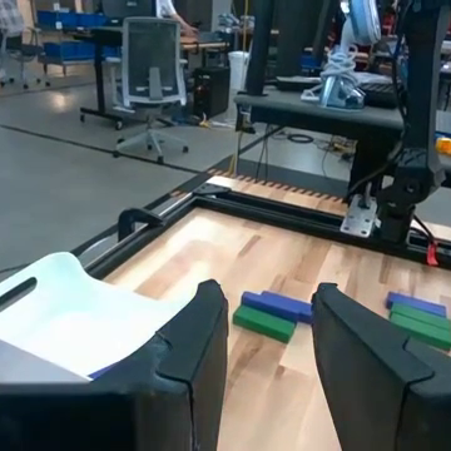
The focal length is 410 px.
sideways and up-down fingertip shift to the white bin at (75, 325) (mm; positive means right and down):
[-198, +213]
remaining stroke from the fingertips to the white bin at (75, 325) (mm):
312
